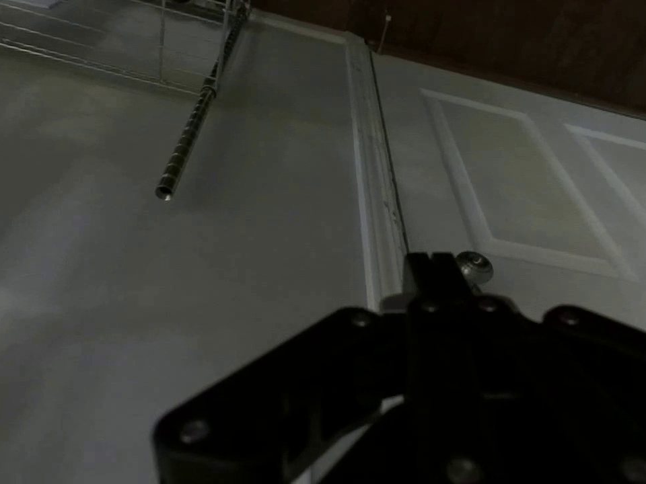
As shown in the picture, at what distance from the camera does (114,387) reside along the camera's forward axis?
449 mm

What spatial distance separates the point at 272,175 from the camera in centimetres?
76.7

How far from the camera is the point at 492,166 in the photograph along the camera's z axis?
1.015 metres

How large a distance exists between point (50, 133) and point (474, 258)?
0.615 m

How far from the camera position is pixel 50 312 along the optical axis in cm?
49.5

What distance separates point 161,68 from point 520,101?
3.182ft

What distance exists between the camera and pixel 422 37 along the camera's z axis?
4.661 ft

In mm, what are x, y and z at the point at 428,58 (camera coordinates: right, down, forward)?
(311, -543, 1444)

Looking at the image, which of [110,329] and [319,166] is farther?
[319,166]

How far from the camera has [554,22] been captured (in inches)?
54.81

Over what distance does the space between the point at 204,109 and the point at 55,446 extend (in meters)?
0.548

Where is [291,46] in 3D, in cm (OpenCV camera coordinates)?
(-7.8, -48.3, 122.2)

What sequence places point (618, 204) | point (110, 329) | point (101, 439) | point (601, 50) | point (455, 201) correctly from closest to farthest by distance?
point (101, 439) → point (110, 329) → point (455, 201) → point (618, 204) → point (601, 50)

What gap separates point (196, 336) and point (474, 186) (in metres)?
0.626

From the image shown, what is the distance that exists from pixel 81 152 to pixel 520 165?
84.4cm

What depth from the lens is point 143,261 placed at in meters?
0.573

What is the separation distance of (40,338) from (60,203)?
0.204m

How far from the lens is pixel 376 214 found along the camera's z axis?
0.751m

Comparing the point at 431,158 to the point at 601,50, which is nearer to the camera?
the point at 431,158

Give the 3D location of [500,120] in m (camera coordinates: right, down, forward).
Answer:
(0.449, -0.308, 1.231)

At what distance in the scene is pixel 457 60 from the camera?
4.810ft

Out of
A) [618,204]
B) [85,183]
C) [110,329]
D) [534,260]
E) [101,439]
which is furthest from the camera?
[618,204]

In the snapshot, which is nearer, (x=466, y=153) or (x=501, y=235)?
(x=501, y=235)
